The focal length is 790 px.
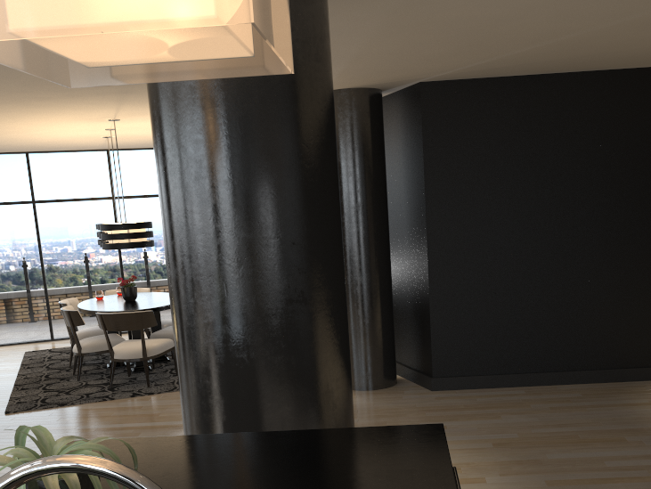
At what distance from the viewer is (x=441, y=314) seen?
279 inches

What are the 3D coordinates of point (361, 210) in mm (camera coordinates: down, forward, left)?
(-300, 7224, -325)

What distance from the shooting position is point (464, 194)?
7.01m

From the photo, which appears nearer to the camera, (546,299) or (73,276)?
(546,299)

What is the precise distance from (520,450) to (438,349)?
1954 mm

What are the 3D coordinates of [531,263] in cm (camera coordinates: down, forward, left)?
(16, 699, -184)

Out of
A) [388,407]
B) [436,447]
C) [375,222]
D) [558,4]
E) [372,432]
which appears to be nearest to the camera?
[436,447]

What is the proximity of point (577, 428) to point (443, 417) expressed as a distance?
1087mm

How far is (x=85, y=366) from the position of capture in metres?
9.48

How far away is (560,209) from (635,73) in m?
1.28

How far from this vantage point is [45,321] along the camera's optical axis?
11862 mm

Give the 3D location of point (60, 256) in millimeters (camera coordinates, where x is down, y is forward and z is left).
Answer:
(191, 11907, 3901)

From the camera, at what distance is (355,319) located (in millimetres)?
7286

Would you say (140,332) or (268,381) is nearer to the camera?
(268,381)

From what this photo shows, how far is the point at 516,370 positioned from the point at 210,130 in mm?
4652

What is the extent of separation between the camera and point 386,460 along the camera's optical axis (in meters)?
1.99

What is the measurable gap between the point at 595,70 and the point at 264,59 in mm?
5577

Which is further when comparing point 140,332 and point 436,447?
point 140,332

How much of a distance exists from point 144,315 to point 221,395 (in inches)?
192

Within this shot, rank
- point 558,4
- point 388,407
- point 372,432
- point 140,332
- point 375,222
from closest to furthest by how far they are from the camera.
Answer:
point 372,432
point 558,4
point 388,407
point 375,222
point 140,332

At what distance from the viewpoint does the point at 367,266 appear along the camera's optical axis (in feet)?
23.8

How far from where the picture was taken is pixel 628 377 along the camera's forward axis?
6.94 metres

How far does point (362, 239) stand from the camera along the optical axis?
7.23 m
